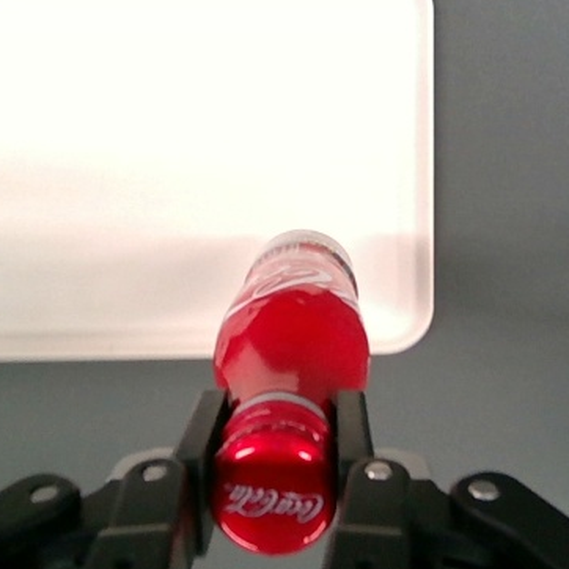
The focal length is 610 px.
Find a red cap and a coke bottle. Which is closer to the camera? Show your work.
Red cap: at (275, 475), depth ≈ 12.4 cm
Coke bottle: at (293, 340), depth ≈ 17.4 cm
Depths: 12.4 < 17.4
Closer: red cap
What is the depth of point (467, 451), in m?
0.468
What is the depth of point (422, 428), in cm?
46.4
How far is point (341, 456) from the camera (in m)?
0.117
